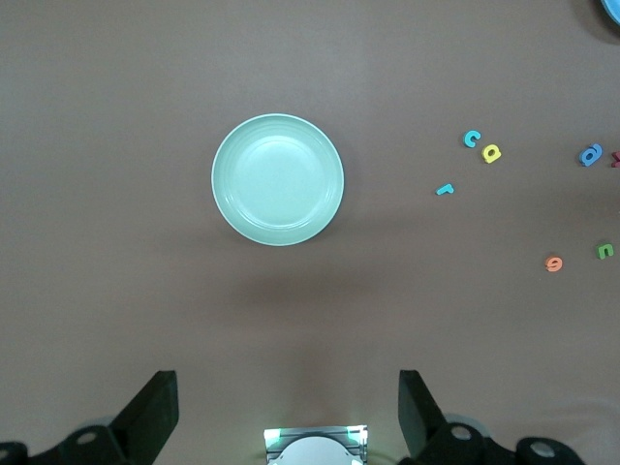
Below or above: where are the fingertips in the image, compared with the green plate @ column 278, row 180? below
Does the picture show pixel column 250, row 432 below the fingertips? yes
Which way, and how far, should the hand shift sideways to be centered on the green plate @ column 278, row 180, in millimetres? left 44 millimetres
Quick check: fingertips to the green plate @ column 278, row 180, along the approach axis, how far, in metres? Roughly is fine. approximately 0.43 metres
